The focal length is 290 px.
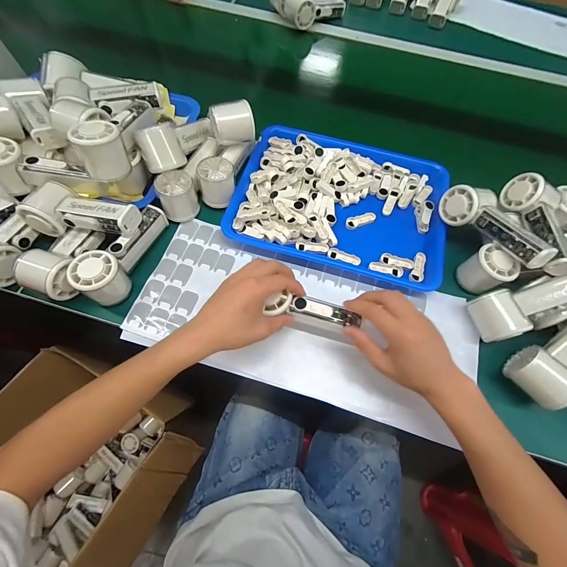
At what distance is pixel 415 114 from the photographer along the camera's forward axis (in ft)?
3.462

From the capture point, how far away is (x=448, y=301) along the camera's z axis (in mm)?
413

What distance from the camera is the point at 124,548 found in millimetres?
606

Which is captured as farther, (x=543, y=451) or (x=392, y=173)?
(x=392, y=173)

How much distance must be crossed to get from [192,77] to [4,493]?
45.18 inches

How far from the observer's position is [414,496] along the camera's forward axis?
93.2 cm

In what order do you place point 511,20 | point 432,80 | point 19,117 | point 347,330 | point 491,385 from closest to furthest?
1. point 347,330
2. point 491,385
3. point 19,117
4. point 511,20
5. point 432,80

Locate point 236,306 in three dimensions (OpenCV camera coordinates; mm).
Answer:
(-48, 23, 294)

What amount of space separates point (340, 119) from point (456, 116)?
1.367 feet

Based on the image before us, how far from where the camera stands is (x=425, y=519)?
898mm

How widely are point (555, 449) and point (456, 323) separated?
19.0cm

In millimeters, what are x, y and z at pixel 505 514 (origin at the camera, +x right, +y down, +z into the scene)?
(211, 220, 266)

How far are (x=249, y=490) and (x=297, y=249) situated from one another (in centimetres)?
38.5

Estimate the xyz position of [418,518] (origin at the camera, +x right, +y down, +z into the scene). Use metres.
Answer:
(0.433, 0.754, 0.907)

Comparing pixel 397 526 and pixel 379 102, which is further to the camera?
pixel 379 102

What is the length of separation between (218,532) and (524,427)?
0.432 meters

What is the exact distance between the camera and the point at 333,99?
1.080 meters

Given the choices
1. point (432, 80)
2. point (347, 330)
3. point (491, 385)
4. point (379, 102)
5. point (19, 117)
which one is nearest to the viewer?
point (347, 330)

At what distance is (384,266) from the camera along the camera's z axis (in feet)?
1.421

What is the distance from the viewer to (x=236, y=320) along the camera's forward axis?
295 mm

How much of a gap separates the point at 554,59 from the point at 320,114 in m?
0.709

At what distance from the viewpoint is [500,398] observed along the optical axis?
14.68 inches

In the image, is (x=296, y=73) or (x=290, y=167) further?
(x=296, y=73)
